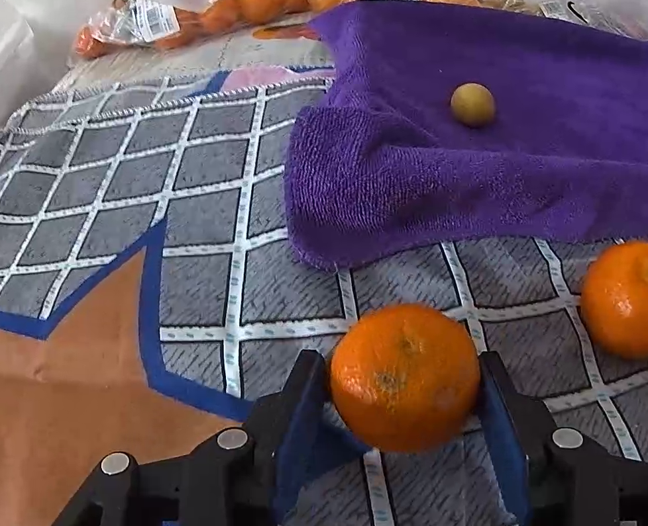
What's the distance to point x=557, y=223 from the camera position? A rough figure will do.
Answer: Looks like 0.14 m.
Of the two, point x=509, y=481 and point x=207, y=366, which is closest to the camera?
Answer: Looks like point x=509, y=481.
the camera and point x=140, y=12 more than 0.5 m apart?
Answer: Nope
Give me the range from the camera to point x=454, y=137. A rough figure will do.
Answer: About 0.18 m from the camera.
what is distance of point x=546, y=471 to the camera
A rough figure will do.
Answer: It's roughly 0.06 m from the lens.
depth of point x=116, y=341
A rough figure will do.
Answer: Roughly 0.13 m.
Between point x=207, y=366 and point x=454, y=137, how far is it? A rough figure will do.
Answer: They're about 0.15 m apart.
